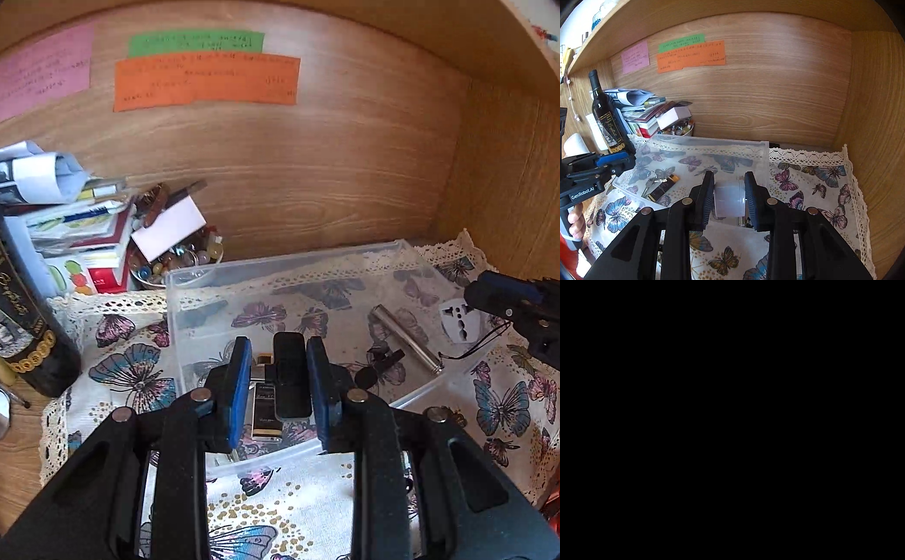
further back: the butterfly cloth @ <808, 179> or the point at <685, 155>: point at <685, 155>
camera-to-point at <660, 104> distance (centimetres): 32.9
the point at <662, 119> / the point at <744, 255> distance (centimetres): 35.4
Distance (the point at <685, 155>, the butterfly cloth @ <808, 179>) (centimetres): 29.3
the black-and-gold lighter @ <663, 187> distance from lens (centimetres): 23.4
